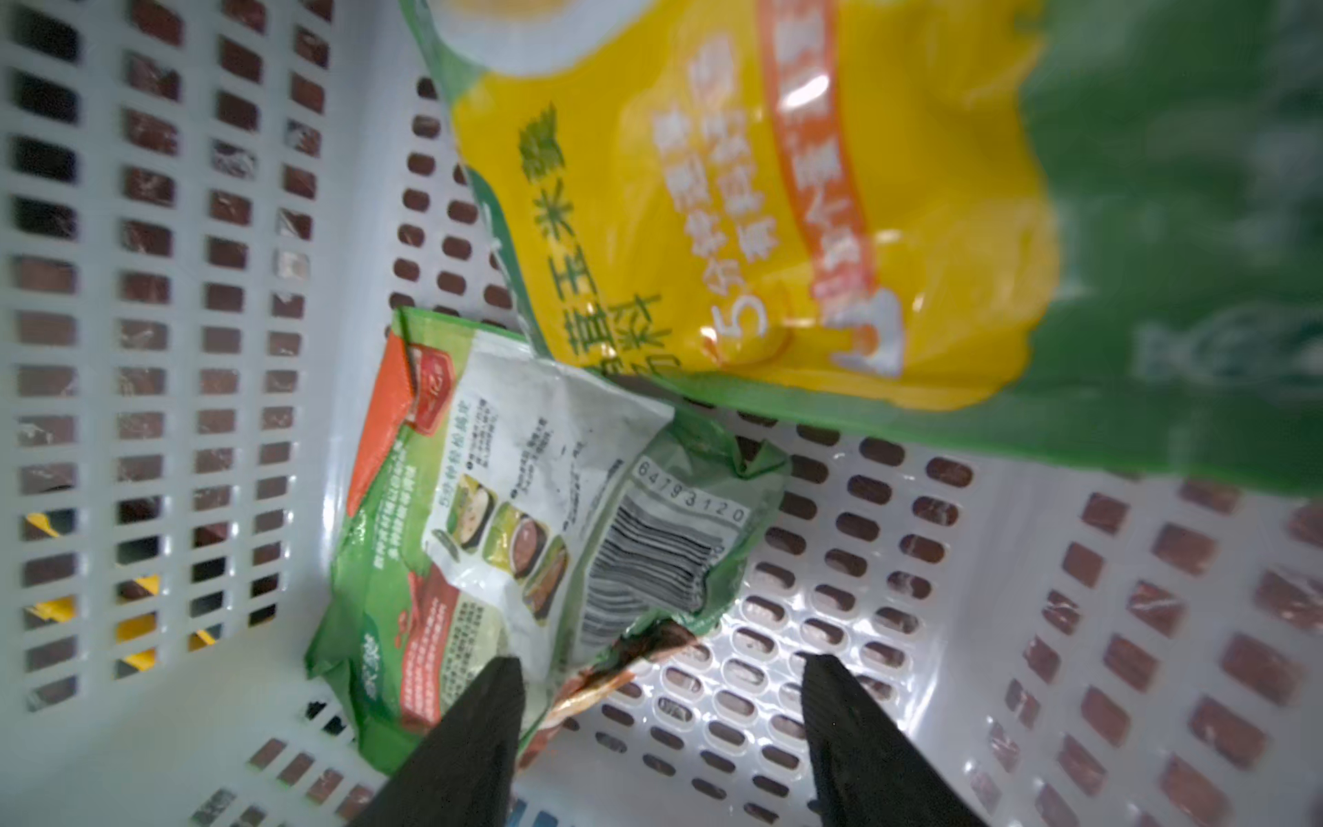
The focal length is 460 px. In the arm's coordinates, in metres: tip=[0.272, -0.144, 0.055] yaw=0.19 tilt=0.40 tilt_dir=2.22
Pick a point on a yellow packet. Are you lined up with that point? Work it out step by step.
Yellow packet: pixel (752, 214)
Where the gripper would land: (673, 625)
Offset right in the picture ≈ 0.017 m
Offset up in the picture ≈ 0.076 m
Picture right, in the arm's axes = (cos(yaw), sin(yaw)) = (cos(0.19), sin(0.19)) = (0.982, 0.189)
Picture up, in the arm's axes = (-sin(yaw), cos(yaw)) = (-0.189, 0.982)
Move = offset right × picture right + offset up × picture up = 0.017 × (0.982, 0.189) + 0.076 × (-0.189, 0.982) = (0.002, 0.078) m
New position = tip + move = (0.272, -0.144) + (0.002, 0.078) = (0.274, -0.066) m
Distance to move = √(0.002² + 0.078²) = 0.078 m
Lined up (within 0.02 m)? 0.078 ≥ 0.02, so no
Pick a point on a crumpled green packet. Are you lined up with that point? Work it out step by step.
Crumpled green packet: pixel (542, 500)
Where the gripper would land: (673, 625)
Offset right in the picture ≈ -0.032 m
Offset up in the picture ≈ 0.028 m
Picture right, in the arm's axes = (cos(yaw), sin(yaw)) = (cos(0.19), sin(0.19)) = (0.982, 0.189)
Picture up, in the arm's axes = (-sin(yaw), cos(yaw)) = (-0.189, 0.982)
Move = offset right × picture right + offset up × picture up = -0.032 × (0.982, 0.189) + 0.028 × (-0.189, 0.982) = (-0.037, 0.021) m
New position = tip + move = (0.272, -0.144) + (-0.037, 0.021) = (0.235, -0.123) m
Distance to move = √((-0.037)² + 0.021²) = 0.043 m
Lined up (within 0.02 m)? 0.043 ≥ 0.02, so no
